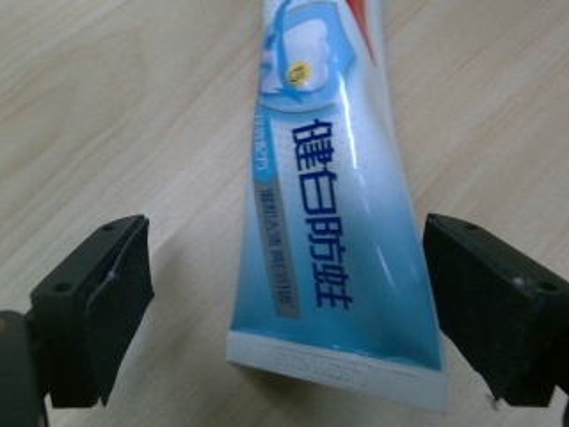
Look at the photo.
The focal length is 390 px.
Depth of the spot at pixel 242,349 from the viewer?
0.108 m
how far past the spot at pixel 358,337 is the spot at pixel 550,246, depth-wise
0.041 m
Ranking the spot at pixel 532,349 and the spot at pixel 175,136 by distance from the camera, which comes out farther?
the spot at pixel 175,136
Looking at this photo, what's the depth of the spot at pixel 386,212?
0.085 m
how far away is the spot at pixel 175,136 from the spot at pixel 532,349
0.108 m
Find the depth of the spot at pixel 377,310.
0.086 m
